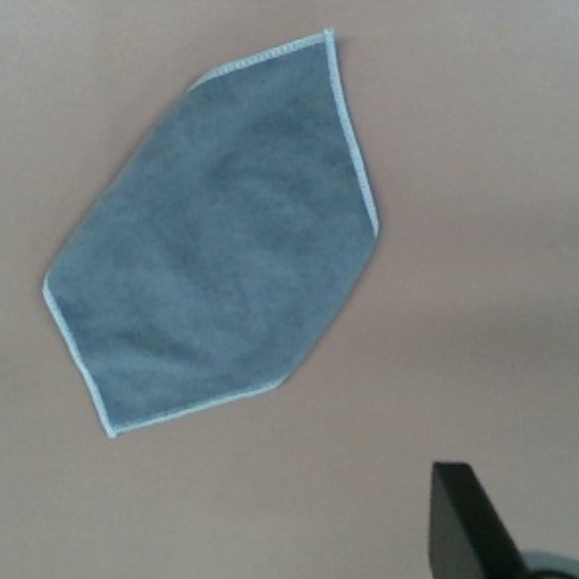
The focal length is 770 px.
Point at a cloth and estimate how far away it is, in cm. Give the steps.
Position in the image: (226, 246)
Edges: (43, 295), (367, 186)
Size in the image = √((367 - 43)² + (295 - 186)²) = 342 px
True size ≈ 24.5 cm
Distance = focal length × true size / size in the image = 770 × 24.5 / 342 = 55.2 cm
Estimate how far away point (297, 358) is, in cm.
55.8
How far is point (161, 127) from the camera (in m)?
0.53
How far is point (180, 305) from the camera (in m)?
0.55
